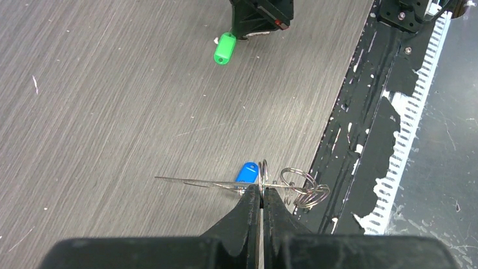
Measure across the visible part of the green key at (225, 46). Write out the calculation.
Actual size ≈ 4.6 cm
Edge pixels: (219, 64), (230, 33)
Apparent size = √((230 − 219)² + (64 − 33)²) = 33 px
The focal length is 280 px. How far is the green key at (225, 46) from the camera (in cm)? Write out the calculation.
Depth = focal length × actual size ÷ apparent size = 280 × 4.6 ÷ 33 = 39.0 cm
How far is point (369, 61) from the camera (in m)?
0.421
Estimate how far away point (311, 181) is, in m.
0.383
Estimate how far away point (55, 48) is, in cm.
36.7
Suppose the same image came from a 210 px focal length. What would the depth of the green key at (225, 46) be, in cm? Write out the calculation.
Depth = focal length × actual size ÷ apparent size = 210 × 4.6 ÷ 33 = 29.3 cm
